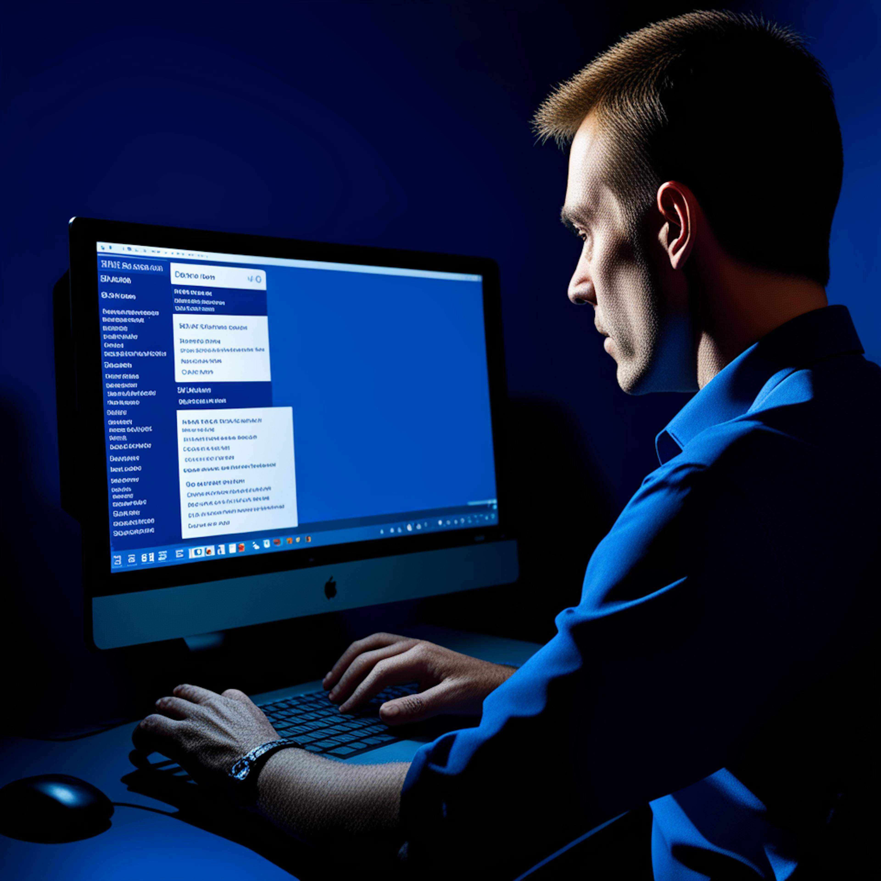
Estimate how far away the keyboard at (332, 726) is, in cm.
80.6
